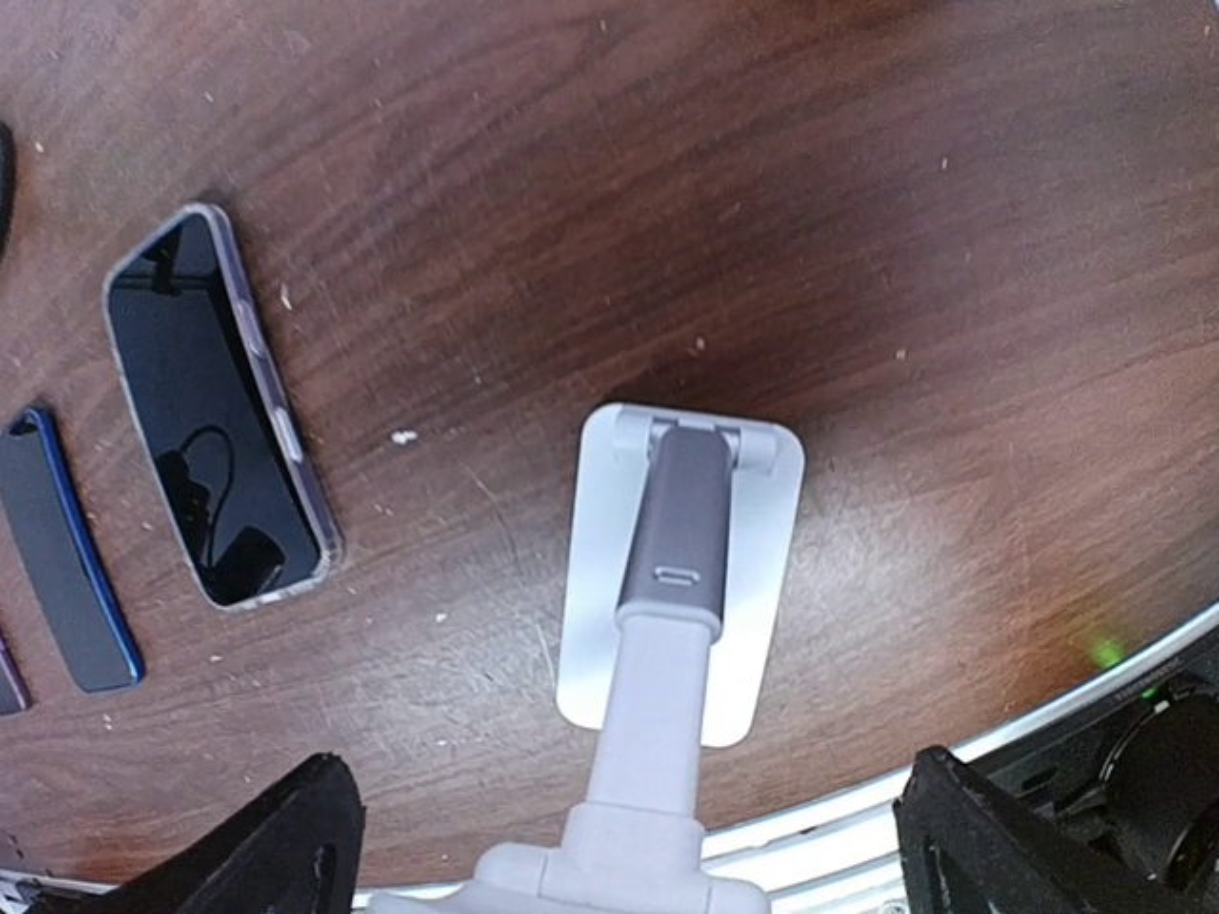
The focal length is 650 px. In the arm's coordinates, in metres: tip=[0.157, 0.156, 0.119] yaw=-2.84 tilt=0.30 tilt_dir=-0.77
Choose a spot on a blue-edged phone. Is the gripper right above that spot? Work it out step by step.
Blue-edged phone: at (73, 604)
Spot straight below the gripper: (629, 798)
Error right in the image: about -0.298 m
Error up in the image: about -0.037 m, ignoring height (the point only appears above the landing spot because of the viewpoint)
Image right, in the arm's axes = (cos(yaw), sin(yaw)) = (cos(-2.84), sin(-2.84)) = (-0.955, -0.297)
Image up, in the arm's axes = (-sin(yaw), cos(yaw)) = (0.297, -0.955)
Move = error right * image right + error up * image up = -0.298 * (-0.955, -0.297) + (-0.037) * (0.297, -0.955) = (0.274, 0.124) m
Target = tip + move = (0.157, 0.156) + (0.274, 0.124) = (0.431, 0.280) m
Length of the move = sqrt(0.274^2 + 0.124^2) = 0.301 m
Lined up (within 0.02 m)? 0.301 >= 0.02, so no
